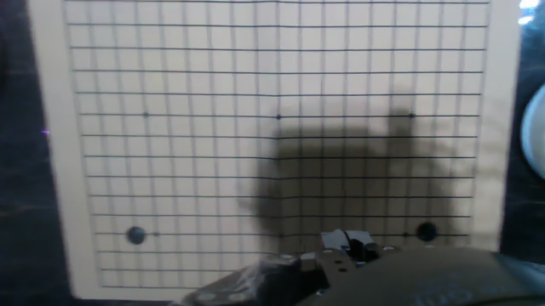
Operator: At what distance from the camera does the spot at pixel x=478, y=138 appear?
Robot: 41.5 cm
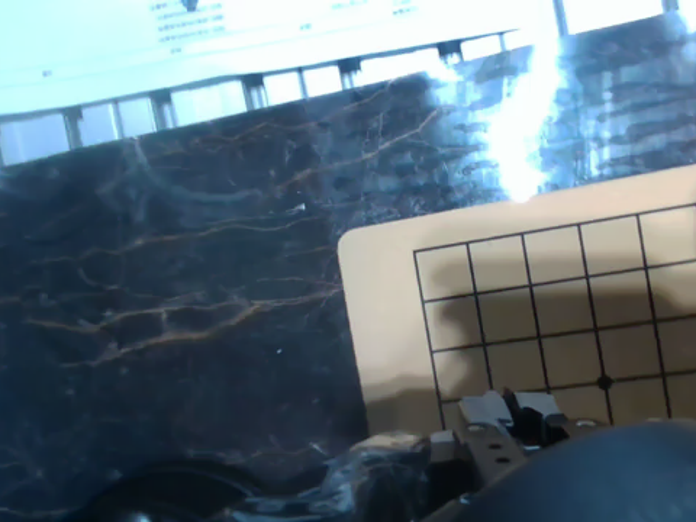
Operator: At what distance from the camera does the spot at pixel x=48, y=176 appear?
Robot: 29.5 cm
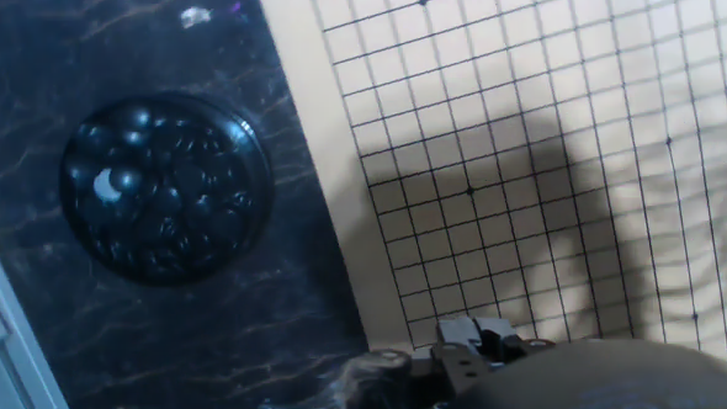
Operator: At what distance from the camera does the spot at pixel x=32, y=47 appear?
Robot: 39.6 cm
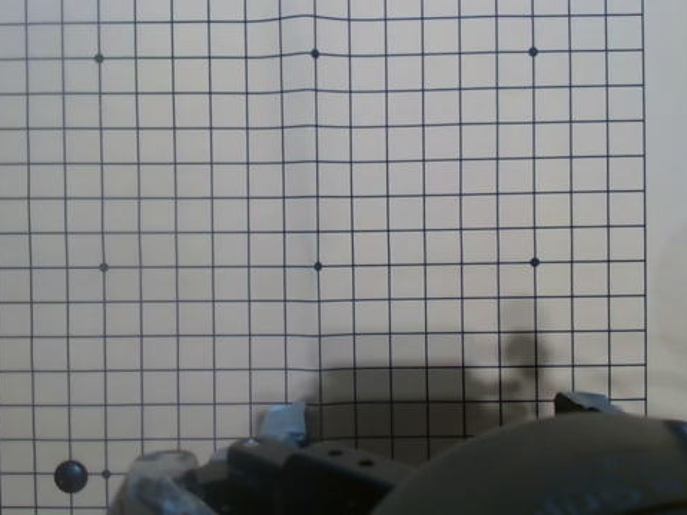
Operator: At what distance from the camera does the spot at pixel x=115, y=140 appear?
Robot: 41.6 cm
